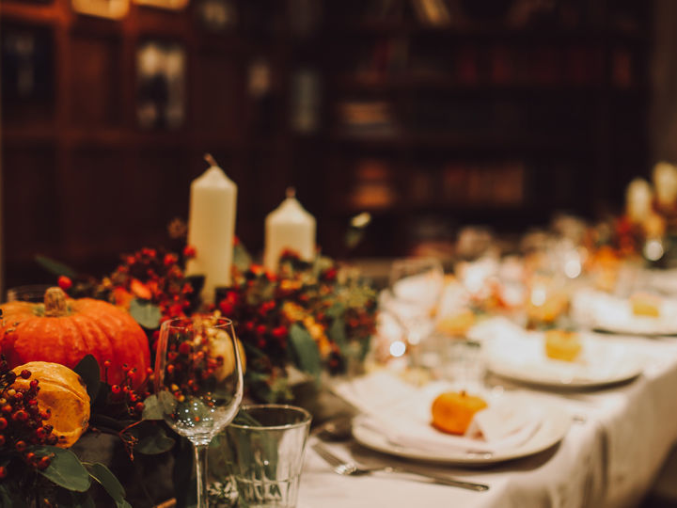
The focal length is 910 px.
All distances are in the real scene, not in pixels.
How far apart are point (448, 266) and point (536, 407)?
1896 mm

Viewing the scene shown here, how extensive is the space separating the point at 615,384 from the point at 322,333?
0.59m

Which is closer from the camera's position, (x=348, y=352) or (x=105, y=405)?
(x=105, y=405)

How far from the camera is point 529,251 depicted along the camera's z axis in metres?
3.52

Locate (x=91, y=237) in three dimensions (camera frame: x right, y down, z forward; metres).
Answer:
(-1.23, -0.08, 4.51)

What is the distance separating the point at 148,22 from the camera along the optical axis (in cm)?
463

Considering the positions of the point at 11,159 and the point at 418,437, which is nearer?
the point at 418,437

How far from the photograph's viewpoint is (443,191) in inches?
238

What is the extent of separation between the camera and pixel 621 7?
6.31 m

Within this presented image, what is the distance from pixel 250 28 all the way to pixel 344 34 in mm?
700

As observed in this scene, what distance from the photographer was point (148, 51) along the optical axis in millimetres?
4672

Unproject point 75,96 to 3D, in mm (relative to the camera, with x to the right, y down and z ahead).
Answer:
(-1280, -767, 4405)

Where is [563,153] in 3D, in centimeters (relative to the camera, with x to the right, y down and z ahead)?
(154, -69, 626)

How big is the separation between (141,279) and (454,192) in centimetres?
492

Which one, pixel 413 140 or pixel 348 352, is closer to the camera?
pixel 348 352

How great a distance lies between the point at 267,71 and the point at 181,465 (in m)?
4.56

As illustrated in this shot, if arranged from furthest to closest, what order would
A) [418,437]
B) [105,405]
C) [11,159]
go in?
[11,159] > [418,437] > [105,405]

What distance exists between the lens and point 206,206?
129 centimetres

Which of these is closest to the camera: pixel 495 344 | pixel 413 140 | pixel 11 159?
pixel 495 344

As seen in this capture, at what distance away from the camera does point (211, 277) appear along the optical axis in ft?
4.26

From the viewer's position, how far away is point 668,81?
6953mm

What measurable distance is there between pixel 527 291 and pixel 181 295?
4.16 ft

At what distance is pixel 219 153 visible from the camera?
5083 millimetres
